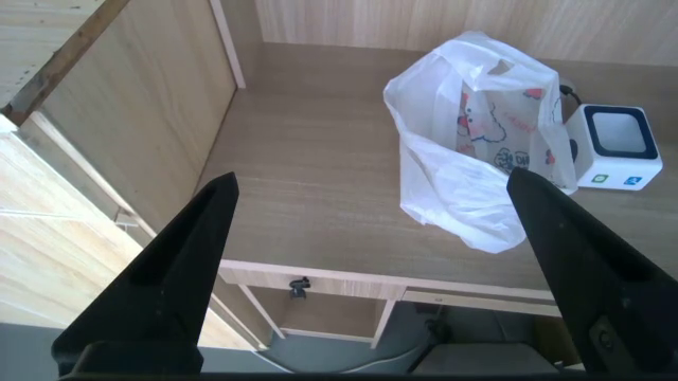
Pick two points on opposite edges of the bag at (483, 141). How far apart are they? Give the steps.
Actual size ≈ 23.6 cm
Edges: (400, 155), (564, 129)
Size in the image = √((564 − 400)² + (155 − 129)²) = 166 px
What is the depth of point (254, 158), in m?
0.54
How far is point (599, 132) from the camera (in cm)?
48.6
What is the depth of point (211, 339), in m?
0.87
